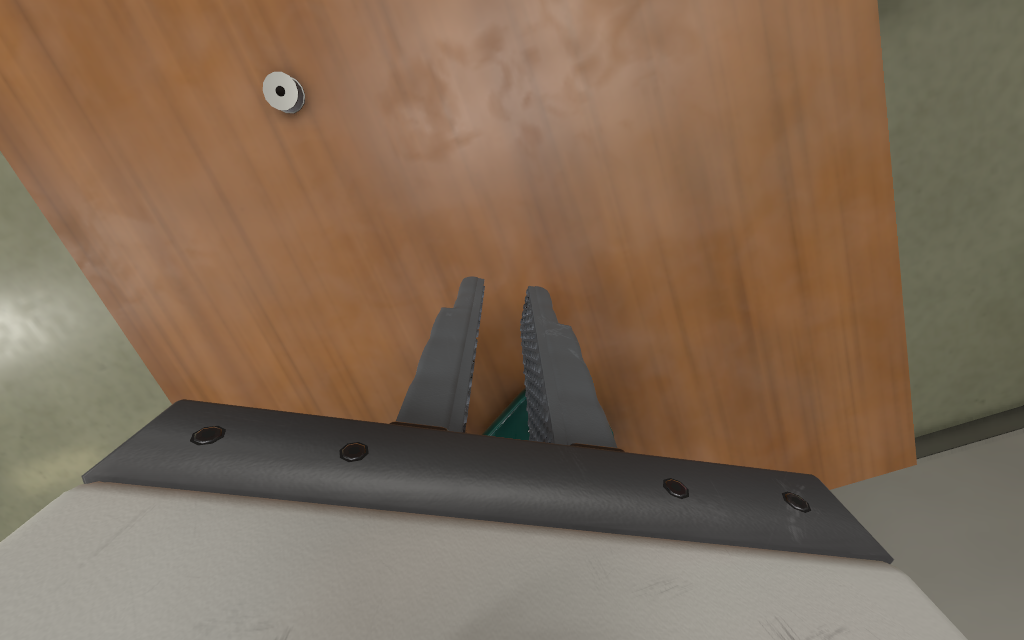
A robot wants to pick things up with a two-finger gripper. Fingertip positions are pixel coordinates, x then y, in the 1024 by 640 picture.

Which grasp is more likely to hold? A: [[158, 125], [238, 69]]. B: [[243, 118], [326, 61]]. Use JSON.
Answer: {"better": "B", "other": "misses"}

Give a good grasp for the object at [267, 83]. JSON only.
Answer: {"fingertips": [[277, 128], [297, 59]]}

